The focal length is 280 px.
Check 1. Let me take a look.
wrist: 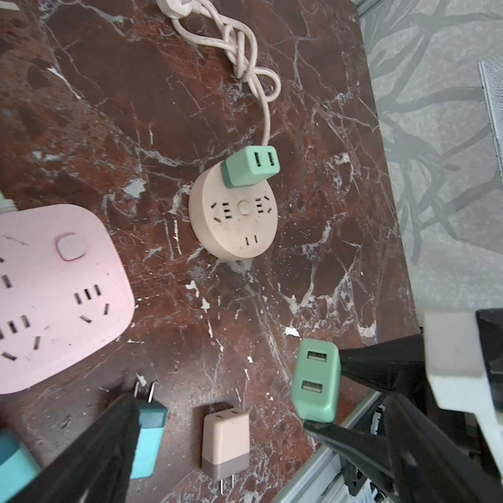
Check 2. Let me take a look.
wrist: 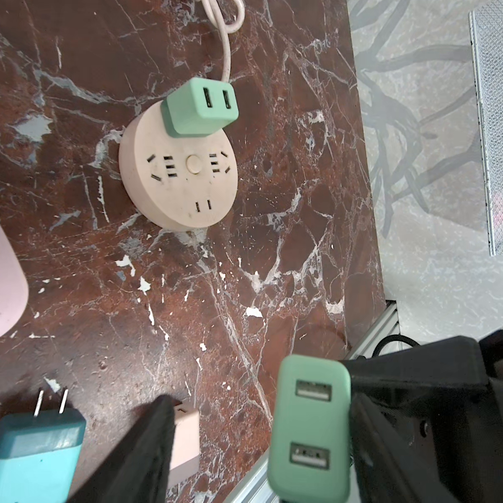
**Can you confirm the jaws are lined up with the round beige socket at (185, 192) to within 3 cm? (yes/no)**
No

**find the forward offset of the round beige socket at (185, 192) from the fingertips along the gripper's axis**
Around 16.8 cm

